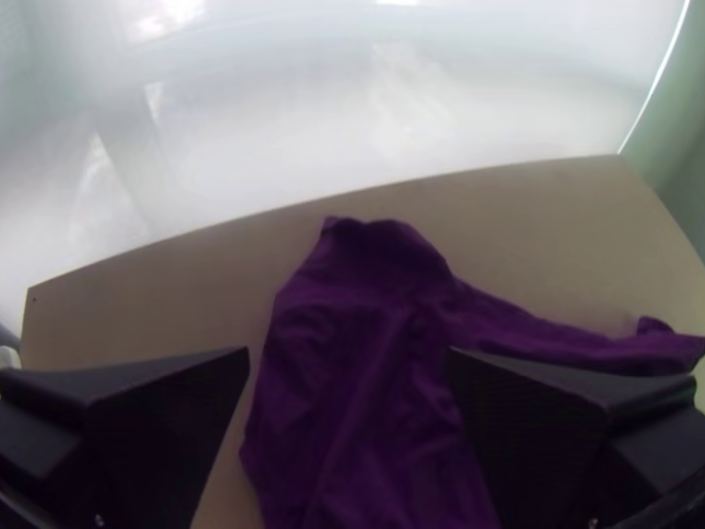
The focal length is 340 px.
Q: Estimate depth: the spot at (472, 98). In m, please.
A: 0.524 meters
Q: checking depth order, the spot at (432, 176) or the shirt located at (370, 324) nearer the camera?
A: The shirt located at (370, 324)
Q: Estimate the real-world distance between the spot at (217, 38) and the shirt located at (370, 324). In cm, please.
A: 38.5 centimeters
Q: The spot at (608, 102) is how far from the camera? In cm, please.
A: 61.6 centimeters
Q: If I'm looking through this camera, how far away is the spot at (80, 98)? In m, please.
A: 0.296 meters
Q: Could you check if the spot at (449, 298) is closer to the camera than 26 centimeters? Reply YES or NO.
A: NO
